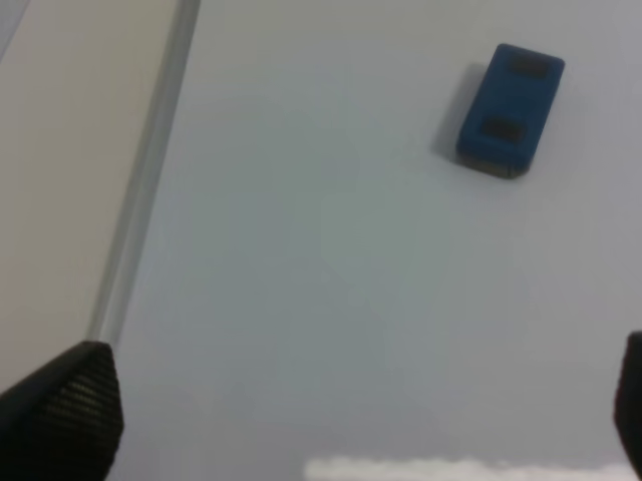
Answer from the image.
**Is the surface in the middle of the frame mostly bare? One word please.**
Yes

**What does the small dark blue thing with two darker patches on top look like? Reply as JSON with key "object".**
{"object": "block eraser"}

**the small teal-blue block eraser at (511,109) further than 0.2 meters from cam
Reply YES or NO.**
YES

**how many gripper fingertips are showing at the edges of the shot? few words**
Two, partly visible

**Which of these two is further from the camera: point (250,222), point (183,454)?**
point (250,222)

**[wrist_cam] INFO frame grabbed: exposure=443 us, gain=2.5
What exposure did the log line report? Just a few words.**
443 us

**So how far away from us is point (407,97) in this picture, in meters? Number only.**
0.49

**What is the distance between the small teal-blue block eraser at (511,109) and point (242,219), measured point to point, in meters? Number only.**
0.21

